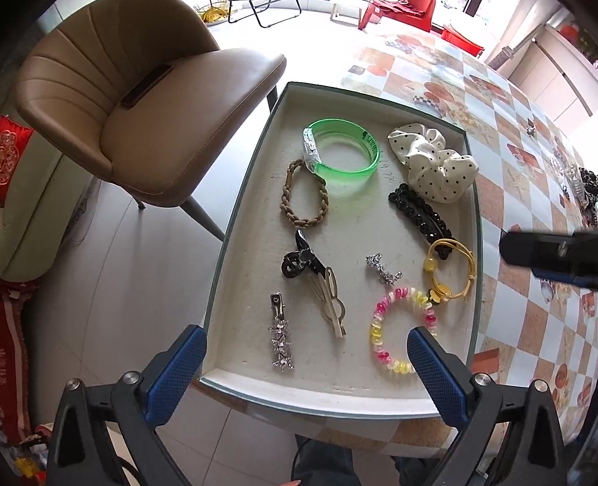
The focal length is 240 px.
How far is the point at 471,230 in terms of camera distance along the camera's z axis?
185 millimetres

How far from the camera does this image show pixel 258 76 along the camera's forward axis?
1.461 ft

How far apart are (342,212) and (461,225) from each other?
0.126 meters

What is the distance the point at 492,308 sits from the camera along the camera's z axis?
0.186 metres

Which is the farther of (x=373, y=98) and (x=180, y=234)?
(x=180, y=234)

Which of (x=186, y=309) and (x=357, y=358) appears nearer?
(x=357, y=358)

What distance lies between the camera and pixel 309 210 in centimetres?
20.7

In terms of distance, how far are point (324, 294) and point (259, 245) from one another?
67mm

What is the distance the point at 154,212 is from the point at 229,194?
326 millimetres

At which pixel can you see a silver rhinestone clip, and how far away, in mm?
(280, 333), 176 mm

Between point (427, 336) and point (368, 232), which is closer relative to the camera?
point (427, 336)

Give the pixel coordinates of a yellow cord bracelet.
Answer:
[451,270]

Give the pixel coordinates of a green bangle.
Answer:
(342, 153)

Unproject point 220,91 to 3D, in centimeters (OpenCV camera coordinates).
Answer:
(-16.9, -32.9, 42.5)

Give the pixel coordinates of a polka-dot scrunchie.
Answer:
(433, 161)

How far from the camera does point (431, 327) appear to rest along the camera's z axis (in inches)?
6.83

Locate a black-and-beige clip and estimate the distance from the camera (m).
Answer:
(314, 278), 0.184 m

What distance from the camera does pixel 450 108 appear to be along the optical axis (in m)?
0.262

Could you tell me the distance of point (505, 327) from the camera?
0.179 meters

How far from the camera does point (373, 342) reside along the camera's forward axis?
17.1 cm

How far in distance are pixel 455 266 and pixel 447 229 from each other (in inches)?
1.42

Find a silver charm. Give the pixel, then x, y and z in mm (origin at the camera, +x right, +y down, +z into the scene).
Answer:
(380, 269), at (67, 21, 190)

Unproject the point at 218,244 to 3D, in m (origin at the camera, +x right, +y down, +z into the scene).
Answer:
(-0.276, 0.002, 0.791)
